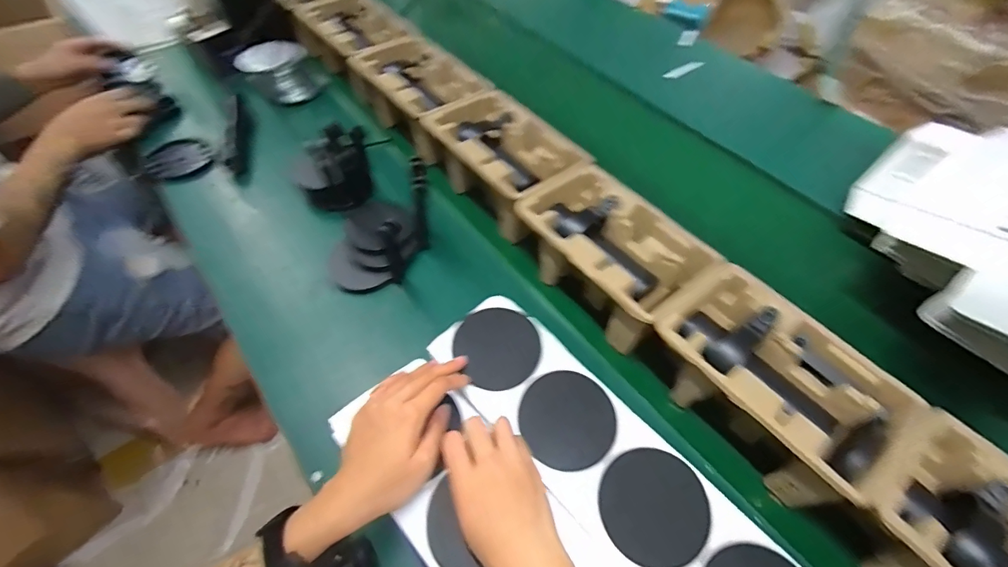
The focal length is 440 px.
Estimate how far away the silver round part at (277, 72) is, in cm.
86.9
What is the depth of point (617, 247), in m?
0.545
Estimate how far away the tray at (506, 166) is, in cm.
70.3
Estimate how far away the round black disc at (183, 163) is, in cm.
75.1
